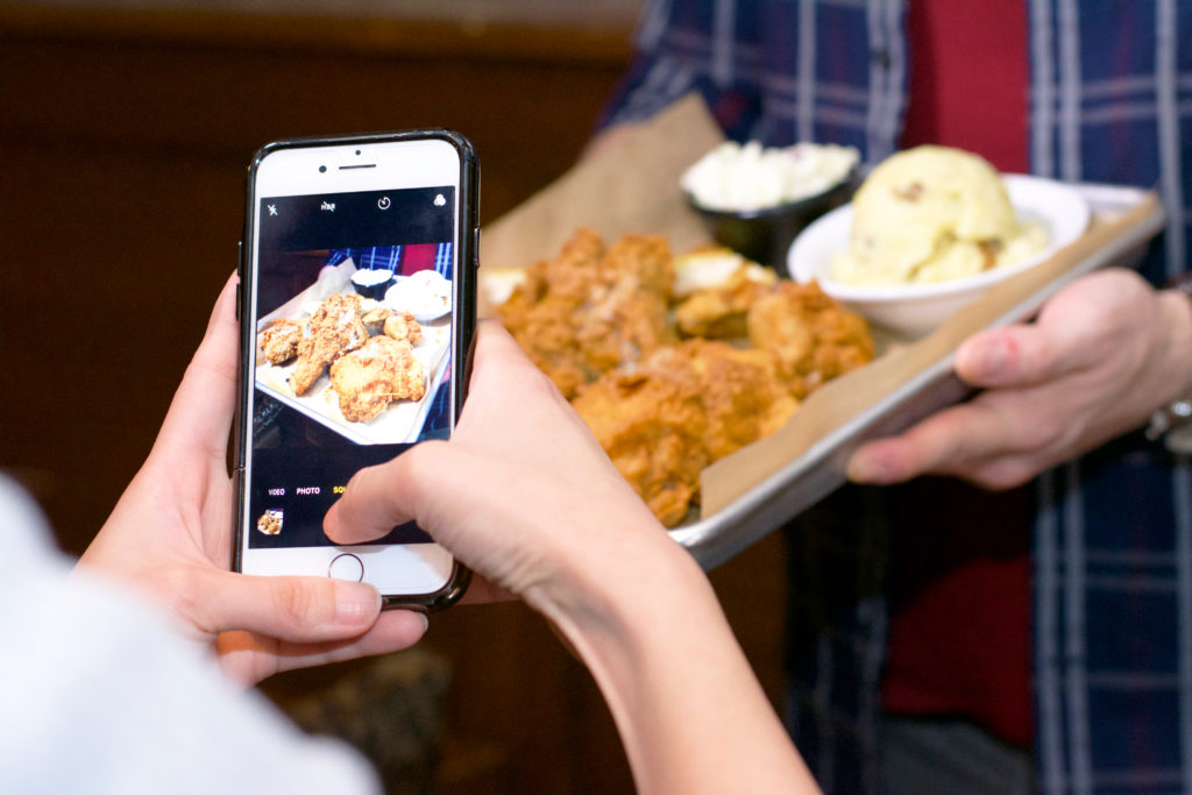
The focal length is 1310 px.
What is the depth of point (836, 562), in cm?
75.7
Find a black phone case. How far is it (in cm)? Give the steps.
Pixel: (460, 320)
Edges: (382, 603), (396, 132)
Size in the image = √((396 − 382)² + (603 − 132)²) = 471 px
Physical size ≈ 14.7 cm
Distance = focal length × physical size / size in the image = 1310 × 14.7 / 471 = 40.9 cm
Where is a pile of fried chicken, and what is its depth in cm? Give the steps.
Pixel: (676, 354)
Edges: (501, 318), (865, 361)
Size in the image = √((865 − 501)² + (361 − 318)²) = 367 px
Physical size ≈ 17.2 cm
Distance = focal length × physical size / size in the image = 1310 × 17.2 / 367 = 61.4 cm
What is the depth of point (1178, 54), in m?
0.648
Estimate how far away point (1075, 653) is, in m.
0.673
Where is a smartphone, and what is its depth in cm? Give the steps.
Pixel: (350, 345)
Edges: (326, 574), (376, 134)
Size in the image = √((376 − 326)² + (574 − 134)²) = 443 px
Physical size ≈ 13.7 cm
Distance = focal length × physical size / size in the image = 1310 × 13.7 / 443 = 40.5 cm
